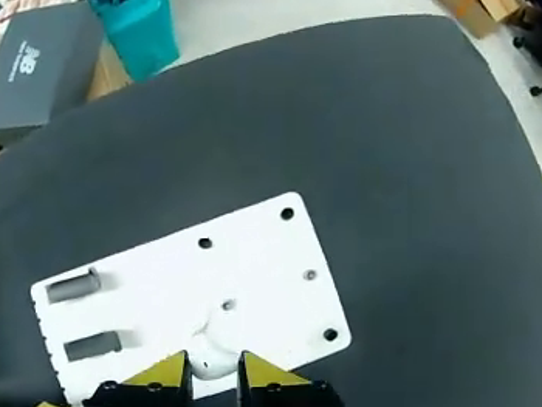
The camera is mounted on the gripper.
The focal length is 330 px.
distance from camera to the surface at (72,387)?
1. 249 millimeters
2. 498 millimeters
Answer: 1
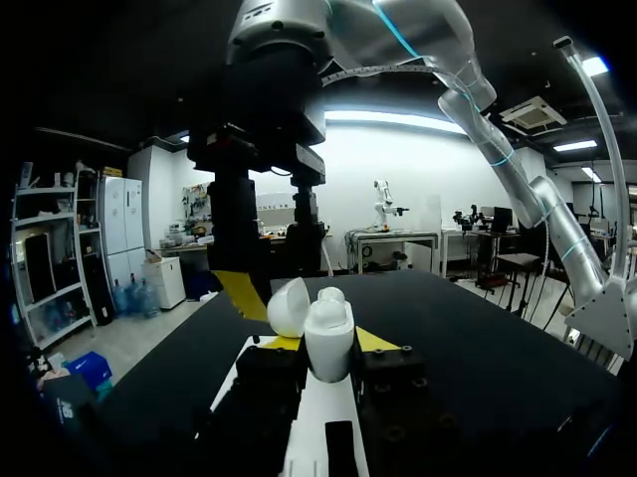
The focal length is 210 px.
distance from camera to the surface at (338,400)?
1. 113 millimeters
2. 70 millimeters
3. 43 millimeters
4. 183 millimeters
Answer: 4
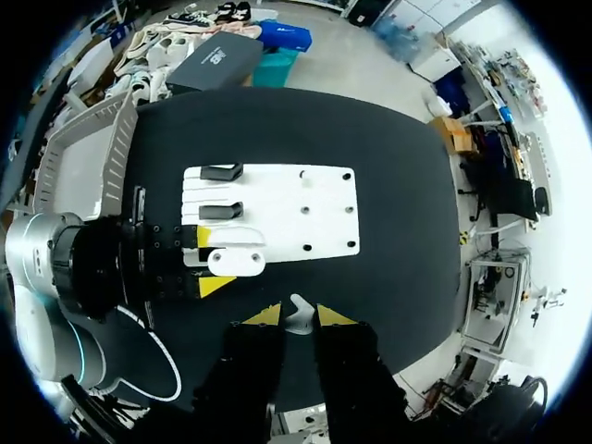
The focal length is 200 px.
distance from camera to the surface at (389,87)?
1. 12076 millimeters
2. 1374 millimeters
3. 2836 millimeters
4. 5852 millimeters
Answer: 2
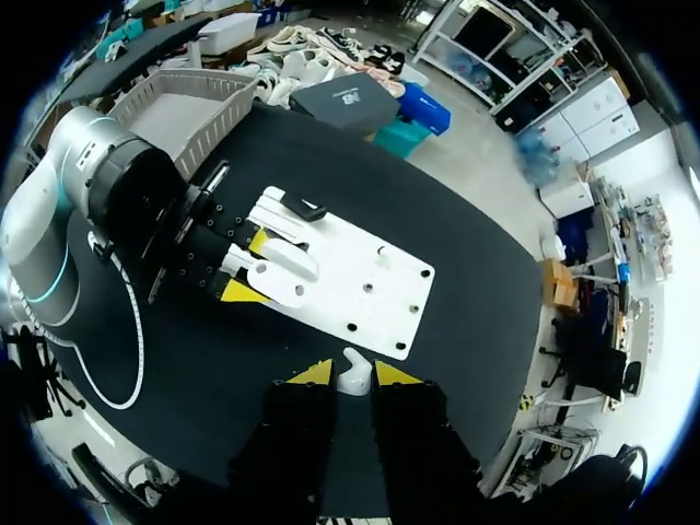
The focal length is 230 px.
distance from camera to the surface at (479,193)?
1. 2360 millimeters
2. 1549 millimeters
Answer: 2
